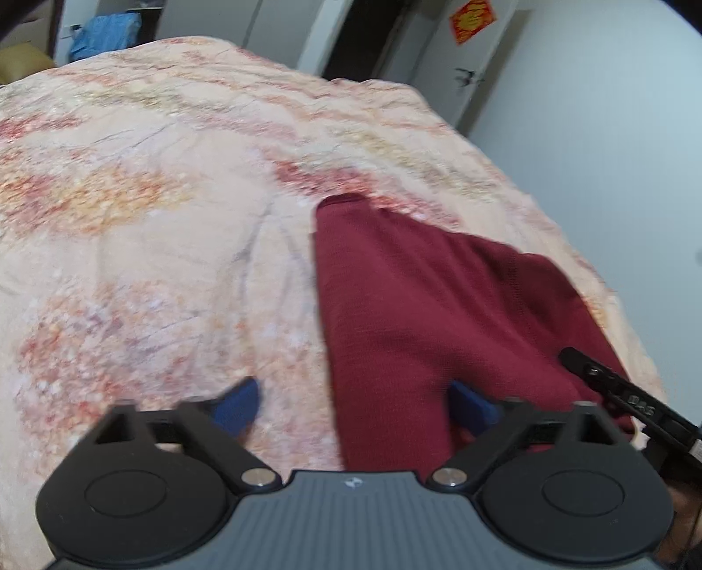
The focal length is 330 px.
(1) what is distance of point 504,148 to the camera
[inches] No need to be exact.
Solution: 77
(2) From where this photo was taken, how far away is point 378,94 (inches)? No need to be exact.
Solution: 45
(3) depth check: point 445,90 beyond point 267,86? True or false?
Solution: true
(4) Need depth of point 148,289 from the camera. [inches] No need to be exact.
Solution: 7
